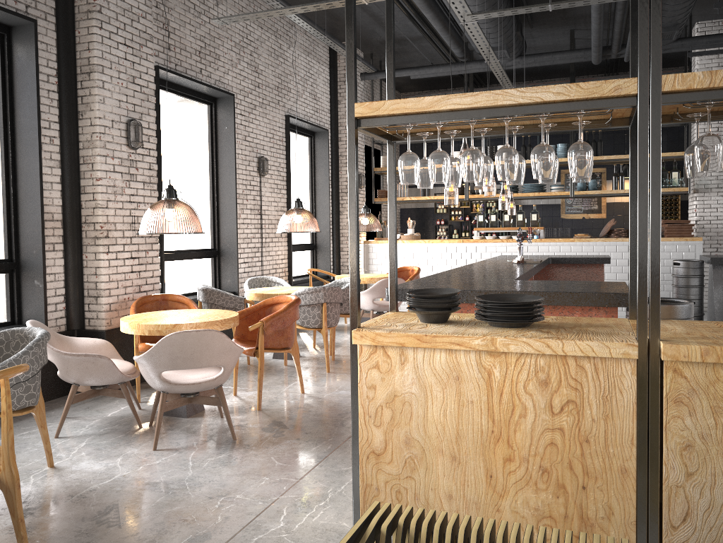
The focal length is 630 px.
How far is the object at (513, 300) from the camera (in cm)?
281.4
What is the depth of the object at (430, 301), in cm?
295.3
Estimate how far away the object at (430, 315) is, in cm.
295.5
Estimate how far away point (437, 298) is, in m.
2.918
